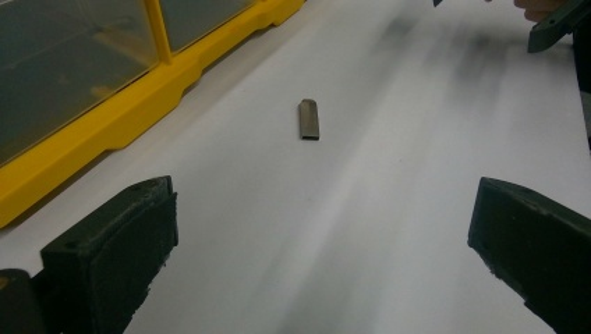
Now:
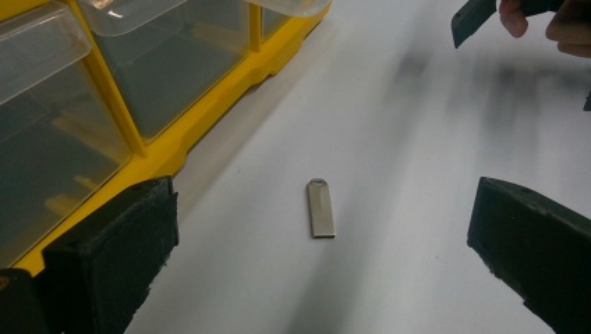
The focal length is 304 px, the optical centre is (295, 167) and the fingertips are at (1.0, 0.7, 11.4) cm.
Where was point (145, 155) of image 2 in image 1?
[170, 63]
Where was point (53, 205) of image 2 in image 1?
[96, 91]
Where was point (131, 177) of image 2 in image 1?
[157, 78]
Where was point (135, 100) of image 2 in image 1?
[168, 13]
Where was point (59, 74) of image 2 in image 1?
out of view
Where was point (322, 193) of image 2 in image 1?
[311, 109]
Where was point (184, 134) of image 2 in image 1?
[202, 52]
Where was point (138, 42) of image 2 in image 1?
out of view
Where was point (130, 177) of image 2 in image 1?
[156, 78]
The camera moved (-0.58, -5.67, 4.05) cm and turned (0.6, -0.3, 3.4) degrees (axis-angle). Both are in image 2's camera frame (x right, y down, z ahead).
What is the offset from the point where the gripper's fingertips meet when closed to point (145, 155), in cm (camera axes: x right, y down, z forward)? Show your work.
Same point in image 1: (170, 63)
Lens distortion: small
Corrected for the turn = (170, 63) rotated by (-0.6, 0.3, -3.4) degrees = (166, 74)
Parallax in y = 74 - 155 = -81 px
Pixels from centre = 74 - 167 = -93 px
Depth = (focal length × move down - pixels from centre × move ahead) / parallax = (304 × (-5.67) - (-93) × 4.05) / (-81) = (-1723.68 - (-376.65)) / (-81) = -1347.03 / (-81) = 16.6 cm
Right of the camera = (x - centre x) × depth / focal length = (145 - 295) × 16.6 / 304 = -8.2 cm
Down from the camera = (y - centre y) × depth / focal length = (155 - 167) × 16.6 / 304 = -0.7 cm
From the fingertips = (right, down, depth) - fingertips = (-8.2, -0.7, 16.6) - (1.0, 0.7, 11.4) = (-9.2, -1.4, 5.2) cm
Between the fingers? no
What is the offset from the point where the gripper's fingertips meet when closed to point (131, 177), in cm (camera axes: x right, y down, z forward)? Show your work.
Same point in image 1: (157, 78)
Lens distortion: small
Corrected for the turn = (157, 78) rotated by (-0.6, 0.3, -3.4) degrees = (154, 90)
Parallax in y = 90 - 177 = -87 px
Pixels from centre = 90 - 167 = -77 px
Depth = (focal length × move down - pixels from centre × move ahead) / parallax = (304 × (-5.67) - (-77) × 4.05) / (-87) = (-1723.68 - (-311.85)) / (-87) = -1411.83 / (-87) = 16.2 cm
Right of the camera = (x - centre x) × depth / focal length = (131 - 295) × 16.2 / 304 = -8.7 cm
Down from the camera = (y - centre y) × depth / focal length = (177 - 167) × 16.2 / 304 = 0.5 cm
From the fingertips = (right, down, depth) - fingertips = (-8.7, 0.5, 16.2) - (1.0, 0.7, 11.4) = (-9.7, -0.2, 4.8) cm
Between the fingers? no
